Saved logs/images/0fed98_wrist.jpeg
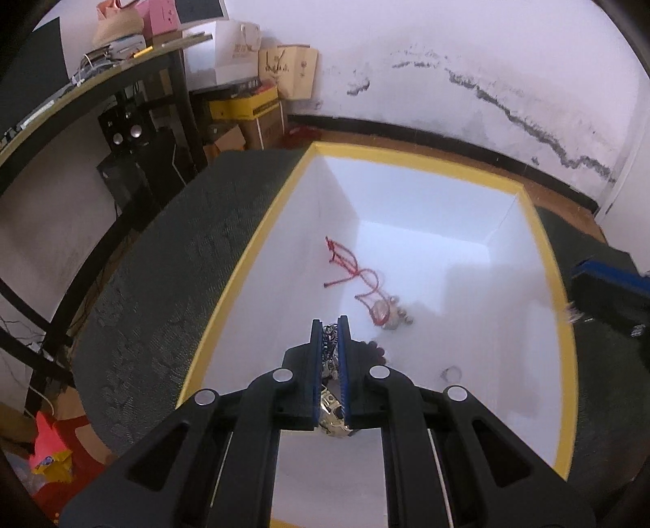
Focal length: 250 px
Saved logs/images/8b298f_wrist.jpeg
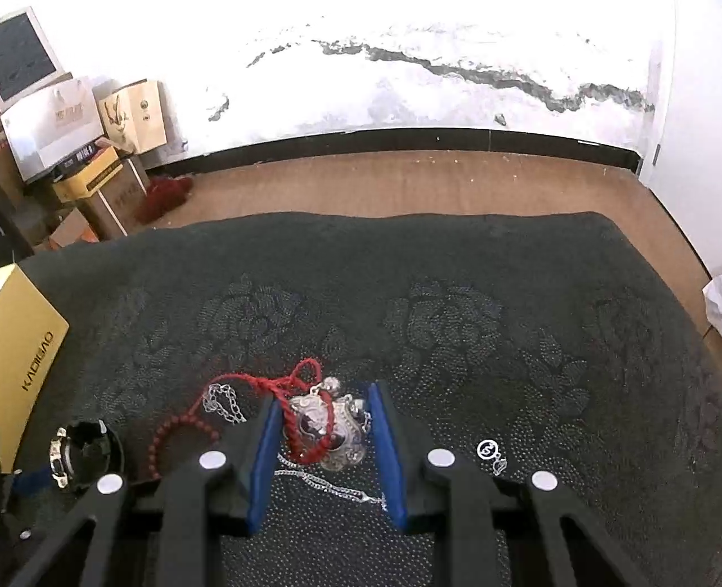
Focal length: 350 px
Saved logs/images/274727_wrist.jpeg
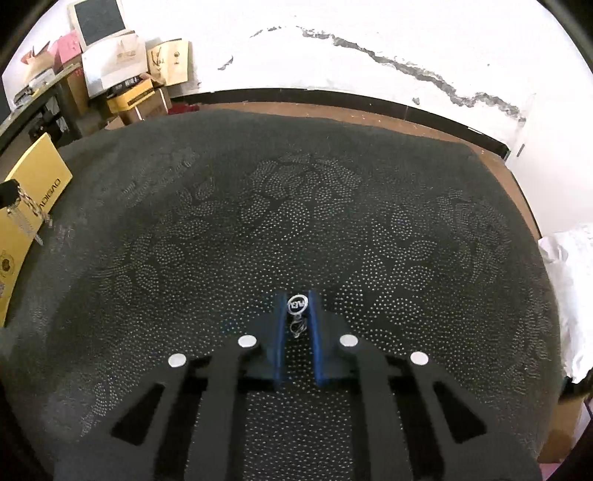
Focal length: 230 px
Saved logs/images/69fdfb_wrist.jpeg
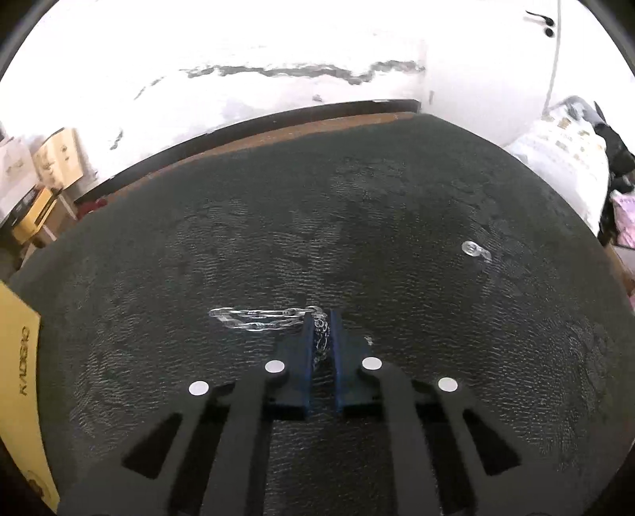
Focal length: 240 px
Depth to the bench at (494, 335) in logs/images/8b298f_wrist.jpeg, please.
~24.3 centimeters
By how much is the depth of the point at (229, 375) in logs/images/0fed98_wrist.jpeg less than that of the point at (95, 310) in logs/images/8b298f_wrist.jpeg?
16.1 centimeters
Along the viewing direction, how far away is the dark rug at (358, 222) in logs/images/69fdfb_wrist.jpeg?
~17.9 centimeters
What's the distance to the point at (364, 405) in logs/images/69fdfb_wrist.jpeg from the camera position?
~6.5 centimeters
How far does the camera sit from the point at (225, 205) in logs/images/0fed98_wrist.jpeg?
~35.8 centimeters
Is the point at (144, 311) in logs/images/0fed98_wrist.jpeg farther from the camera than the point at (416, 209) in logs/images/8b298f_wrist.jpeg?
no
